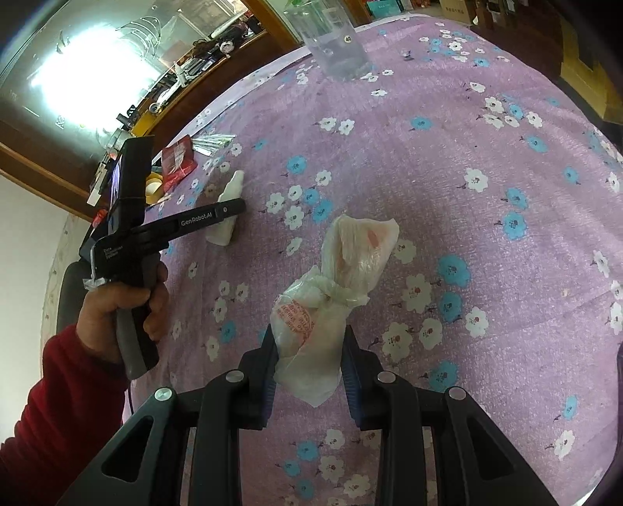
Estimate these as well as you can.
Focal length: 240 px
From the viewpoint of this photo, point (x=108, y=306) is 14.6 cm away.
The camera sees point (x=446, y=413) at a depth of 5.5 cm.
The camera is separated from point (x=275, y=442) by 17.1 cm.
